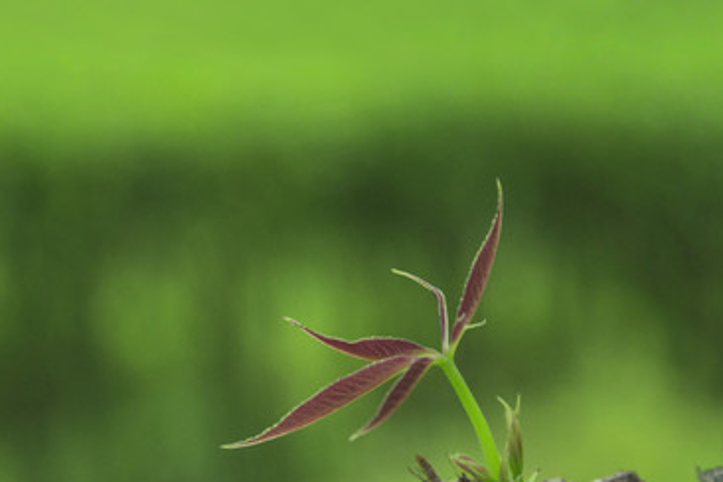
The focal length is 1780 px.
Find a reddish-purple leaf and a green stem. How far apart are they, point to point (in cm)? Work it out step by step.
Reddish-purple leaf: pixel (332, 398), depth ~ 39.1 cm
Green stem: pixel (473, 415), depth ~ 41.1 cm
Gap across the image ~ 3.2 cm
Depth gap = 41.1 - 39.1 = 2.0 cm
Total distance = sqrt(gap across the image**2 + depth gap**2) = sqrt(3.2**2 + 2.0**2) = 3.8 cm
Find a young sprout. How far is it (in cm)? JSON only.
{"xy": [409, 376], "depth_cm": 40.9}
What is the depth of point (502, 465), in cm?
42.1
